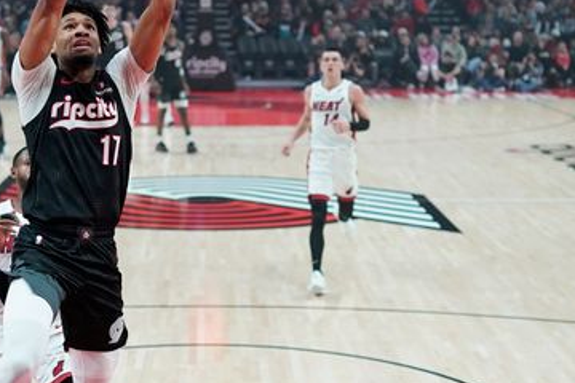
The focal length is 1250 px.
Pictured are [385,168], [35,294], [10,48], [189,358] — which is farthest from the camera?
[10,48]

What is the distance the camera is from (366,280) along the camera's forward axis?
9260mm

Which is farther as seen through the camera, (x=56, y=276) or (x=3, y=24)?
(x=3, y=24)

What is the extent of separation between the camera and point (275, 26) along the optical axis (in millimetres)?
26725

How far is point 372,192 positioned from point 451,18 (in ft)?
52.6

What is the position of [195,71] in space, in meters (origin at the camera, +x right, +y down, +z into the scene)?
(-1.77, -2.33, 24.21)

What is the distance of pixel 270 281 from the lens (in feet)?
30.0

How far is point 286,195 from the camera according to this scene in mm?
12784

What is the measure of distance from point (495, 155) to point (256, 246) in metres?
6.25

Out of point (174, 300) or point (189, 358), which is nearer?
point (189, 358)

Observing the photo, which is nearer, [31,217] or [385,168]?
[31,217]

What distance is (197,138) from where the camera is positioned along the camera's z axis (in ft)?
55.7

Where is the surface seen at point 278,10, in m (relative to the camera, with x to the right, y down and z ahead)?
(-0.20, -3.88, 27.04)

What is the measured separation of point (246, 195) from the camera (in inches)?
502

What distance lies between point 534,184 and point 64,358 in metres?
9.66

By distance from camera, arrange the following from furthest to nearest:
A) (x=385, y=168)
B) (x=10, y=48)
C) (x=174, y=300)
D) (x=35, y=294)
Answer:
(x=10, y=48)
(x=385, y=168)
(x=174, y=300)
(x=35, y=294)

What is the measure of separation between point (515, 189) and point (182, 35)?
46.8 ft

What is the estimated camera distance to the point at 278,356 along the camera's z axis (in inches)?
286

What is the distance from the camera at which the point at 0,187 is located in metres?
12.9

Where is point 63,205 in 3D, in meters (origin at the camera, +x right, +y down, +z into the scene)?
(-0.74, 0.04, 4.11)

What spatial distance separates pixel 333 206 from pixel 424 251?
6.93 ft

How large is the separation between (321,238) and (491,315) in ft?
4.06

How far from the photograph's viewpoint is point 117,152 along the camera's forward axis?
4.20m
